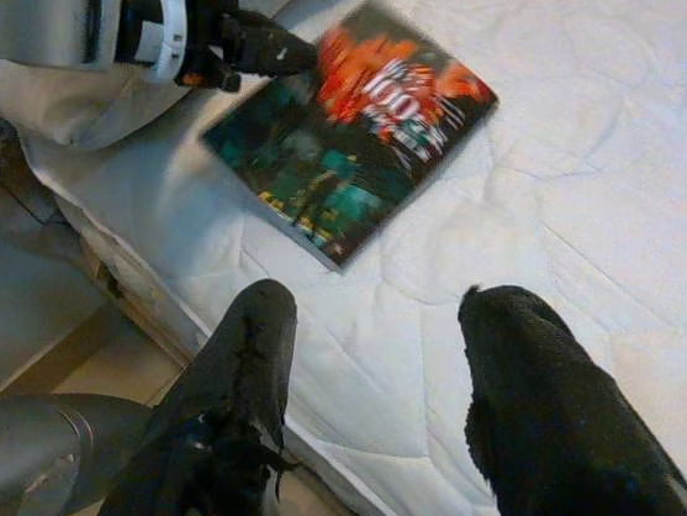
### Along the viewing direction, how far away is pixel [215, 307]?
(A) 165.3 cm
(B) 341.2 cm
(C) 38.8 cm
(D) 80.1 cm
(C) 38.8 cm

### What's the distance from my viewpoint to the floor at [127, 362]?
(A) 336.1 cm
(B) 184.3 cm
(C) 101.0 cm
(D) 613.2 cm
(C) 101.0 cm

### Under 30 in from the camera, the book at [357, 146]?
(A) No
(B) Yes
(B) Yes

